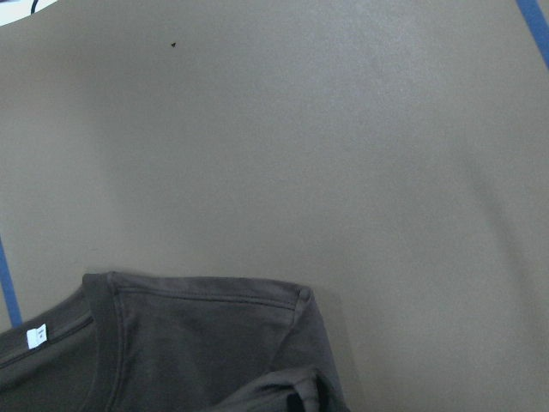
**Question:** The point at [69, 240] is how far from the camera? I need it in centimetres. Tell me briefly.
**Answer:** Estimated at 29.1 cm.

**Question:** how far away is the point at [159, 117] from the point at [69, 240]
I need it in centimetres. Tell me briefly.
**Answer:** My estimate is 11.3 cm.

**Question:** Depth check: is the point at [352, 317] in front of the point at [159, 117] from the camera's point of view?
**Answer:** yes

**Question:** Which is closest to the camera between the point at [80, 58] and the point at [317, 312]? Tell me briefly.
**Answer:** That would be the point at [317, 312].

